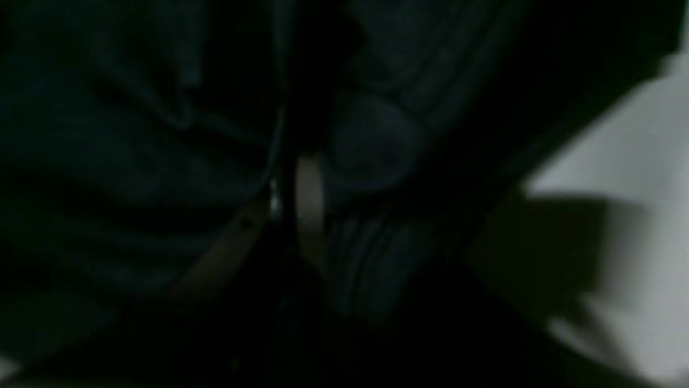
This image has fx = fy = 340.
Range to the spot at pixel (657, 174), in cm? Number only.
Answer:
8.2
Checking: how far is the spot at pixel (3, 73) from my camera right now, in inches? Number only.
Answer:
5.1
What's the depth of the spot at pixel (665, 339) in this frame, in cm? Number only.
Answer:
8.4
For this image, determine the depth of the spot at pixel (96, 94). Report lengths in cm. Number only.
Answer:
12.9
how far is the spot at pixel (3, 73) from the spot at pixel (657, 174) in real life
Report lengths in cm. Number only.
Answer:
22.1
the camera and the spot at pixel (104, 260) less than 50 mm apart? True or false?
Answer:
false
